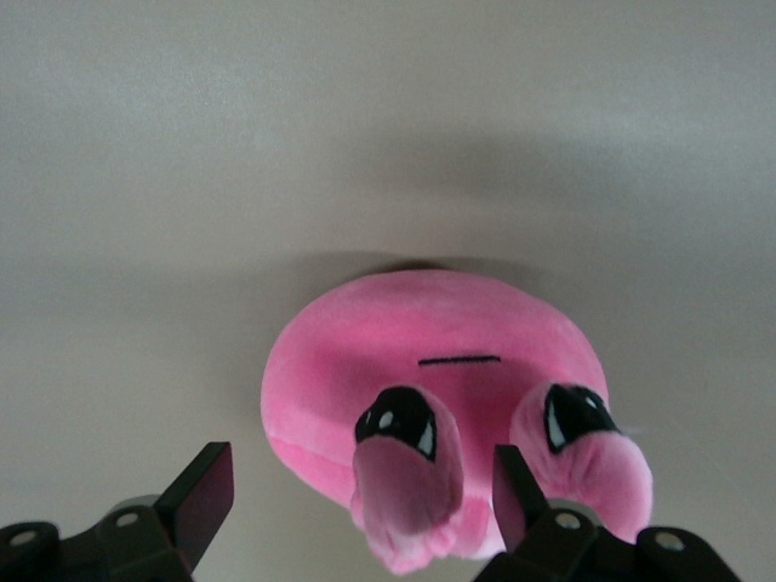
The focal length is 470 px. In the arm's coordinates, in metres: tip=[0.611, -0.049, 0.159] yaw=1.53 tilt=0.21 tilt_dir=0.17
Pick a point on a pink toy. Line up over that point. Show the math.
Pink toy: at (405, 372)
Where the gripper would land: (362, 473)
Offset right in the picture ~ 0.018 m
Offset up in the picture ~ 0.017 m
Picture right, in the arm's axes = (cos(yaw), sin(yaw)) = (cos(1.53), sin(1.53)) = (0.041, 0.999)
Picture up, in the arm's axes = (-sin(yaw), cos(yaw)) = (-0.999, 0.041)
Move = offset right * picture right + offset up * picture up = 0.018 * (0.041, 0.999) + 0.017 * (-0.999, 0.041) = (-0.016, 0.019) m
New position = tip + move = (0.611, -0.049) + (-0.016, 0.019) = (0.595, -0.030) m
Length of the move = sqrt((-0.016)**2 + 0.019**2) = 0.025 m
Already lined up (within 0.02 m)? 0.025 >= 0.02, so no
